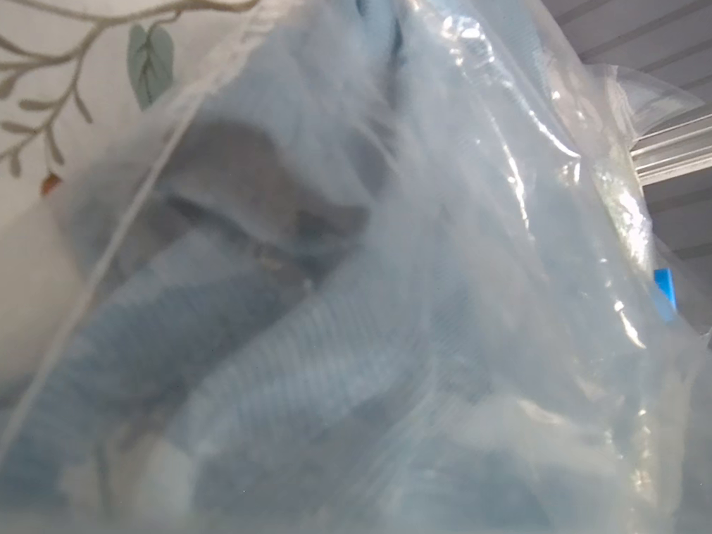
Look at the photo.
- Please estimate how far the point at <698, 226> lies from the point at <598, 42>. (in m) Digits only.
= 0.245
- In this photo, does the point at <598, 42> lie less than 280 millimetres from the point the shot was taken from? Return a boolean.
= False
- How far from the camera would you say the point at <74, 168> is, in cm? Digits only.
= 7.8
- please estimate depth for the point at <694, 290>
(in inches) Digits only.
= 22.2
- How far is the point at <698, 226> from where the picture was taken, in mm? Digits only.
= 575
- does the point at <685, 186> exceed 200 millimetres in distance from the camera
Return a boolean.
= True
